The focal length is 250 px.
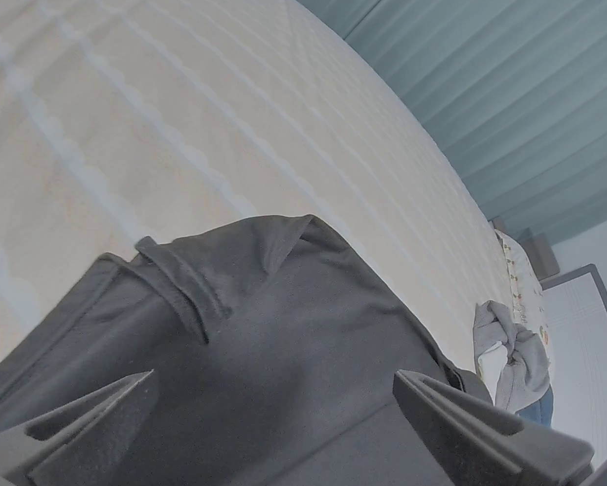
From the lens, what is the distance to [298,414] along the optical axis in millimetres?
146

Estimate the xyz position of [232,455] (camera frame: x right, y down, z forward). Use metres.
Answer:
(-0.036, 0.118, 0.110)

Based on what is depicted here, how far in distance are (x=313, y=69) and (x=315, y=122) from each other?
0.673 feet

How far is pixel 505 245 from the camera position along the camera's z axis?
1.05 metres

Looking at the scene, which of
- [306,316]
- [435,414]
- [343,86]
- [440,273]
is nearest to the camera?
[435,414]

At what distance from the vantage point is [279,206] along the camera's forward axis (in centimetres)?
21.7

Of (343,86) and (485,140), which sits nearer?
(343,86)

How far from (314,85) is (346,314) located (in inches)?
15.07

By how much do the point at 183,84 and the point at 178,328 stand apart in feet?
0.74

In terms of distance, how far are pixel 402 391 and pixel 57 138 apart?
0.24 meters

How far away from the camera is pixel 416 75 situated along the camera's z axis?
1.09 meters

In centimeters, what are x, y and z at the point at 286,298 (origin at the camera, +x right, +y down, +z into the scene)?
(-1.2, 4.0, 17.8)

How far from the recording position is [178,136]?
0.595 ft

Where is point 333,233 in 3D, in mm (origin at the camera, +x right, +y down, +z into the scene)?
(27, -8, 222)

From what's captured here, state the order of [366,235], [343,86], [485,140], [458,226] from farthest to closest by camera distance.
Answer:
1. [485,140]
2. [458,226]
3. [343,86]
4. [366,235]

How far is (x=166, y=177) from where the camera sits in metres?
0.16

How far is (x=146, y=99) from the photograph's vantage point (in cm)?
17.4

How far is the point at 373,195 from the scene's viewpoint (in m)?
0.34

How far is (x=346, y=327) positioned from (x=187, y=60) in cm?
31.5

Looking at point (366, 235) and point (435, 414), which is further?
point (366, 235)

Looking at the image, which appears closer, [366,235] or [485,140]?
[366,235]

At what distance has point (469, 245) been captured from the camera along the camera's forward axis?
624 mm

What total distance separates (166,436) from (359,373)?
15.2 centimetres
